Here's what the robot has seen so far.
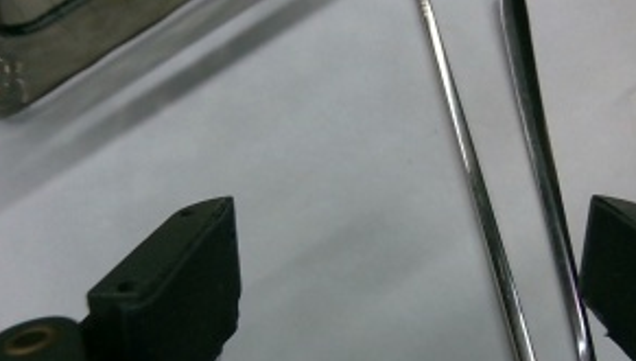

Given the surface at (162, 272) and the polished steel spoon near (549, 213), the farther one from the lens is the polished steel spoon near (549, 213).
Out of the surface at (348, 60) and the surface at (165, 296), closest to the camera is the surface at (165, 296).
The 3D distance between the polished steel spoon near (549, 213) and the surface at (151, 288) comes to 12.8 cm.
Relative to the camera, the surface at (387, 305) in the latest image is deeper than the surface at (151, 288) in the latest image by 8.3 cm.
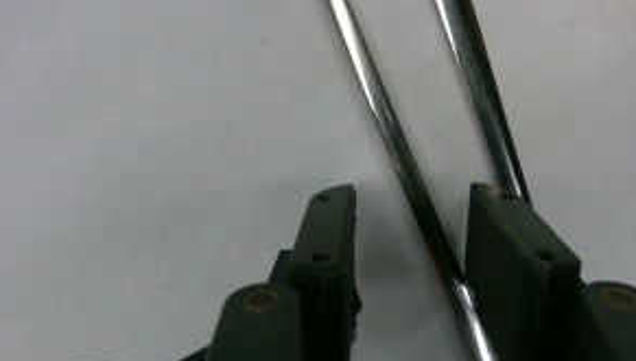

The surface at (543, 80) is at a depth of 10.4 cm.
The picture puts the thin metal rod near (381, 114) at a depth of 10.8 cm.
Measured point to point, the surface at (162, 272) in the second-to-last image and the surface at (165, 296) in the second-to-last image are 0.4 cm apart.
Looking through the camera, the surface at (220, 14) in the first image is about 16.3 cm away.
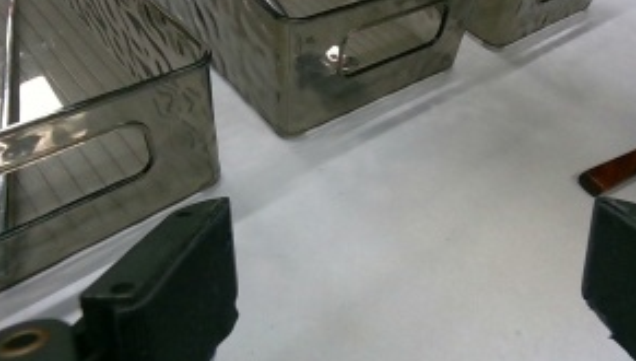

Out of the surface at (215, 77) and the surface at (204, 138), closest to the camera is the surface at (204, 138).
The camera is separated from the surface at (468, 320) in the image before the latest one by 11.1 cm.
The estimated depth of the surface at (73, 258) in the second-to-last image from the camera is 11.8 cm.
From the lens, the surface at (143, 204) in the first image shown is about 16.2 cm away.
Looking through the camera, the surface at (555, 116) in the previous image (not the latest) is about 10.5 cm away.
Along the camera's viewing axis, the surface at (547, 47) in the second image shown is 10.3 cm out.
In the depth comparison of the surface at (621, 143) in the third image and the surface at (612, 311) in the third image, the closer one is the surface at (612, 311) in the third image.
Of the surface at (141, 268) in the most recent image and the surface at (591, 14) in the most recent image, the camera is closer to the surface at (141, 268) in the most recent image.
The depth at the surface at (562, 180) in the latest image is 27.1 cm.
